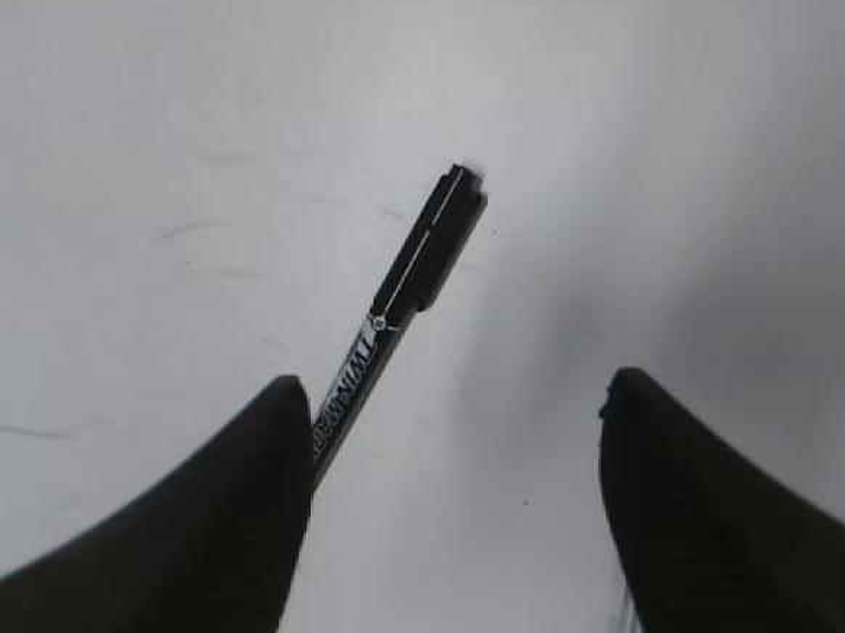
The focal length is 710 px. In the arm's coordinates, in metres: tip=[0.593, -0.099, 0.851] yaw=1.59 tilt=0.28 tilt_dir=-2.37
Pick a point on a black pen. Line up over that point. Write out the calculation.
Black pen: at (437, 238)
Going straight down, the gripper lands at: (502, 326)
Error right in the image ~ -0.016 m
Error up in the image ~ 0.023 m
Image right, in the arm's axes = (cos(yaw), sin(yaw)) = (cos(1.59), sin(1.59)) = (-0.019, 1.000)
Image up, in the arm's axes = (-sin(yaw), cos(yaw)) = (-1.000, -0.019)
Move = error right * image right + error up * image up = -0.016 * (-0.019, 1.000) + 0.023 * (-1.000, -0.019) = (-0.023, -0.016) m
Goal = tip + move = (0.593, -0.099) + (-0.023, -0.016) = (0.570, -0.115) m
Length of the move = sqrt((-0.023)**2 + (-0.016)**2) = 0.028 m
Lined up to begin with (within 0.02 m)? 0.028 >= 0.02, so no
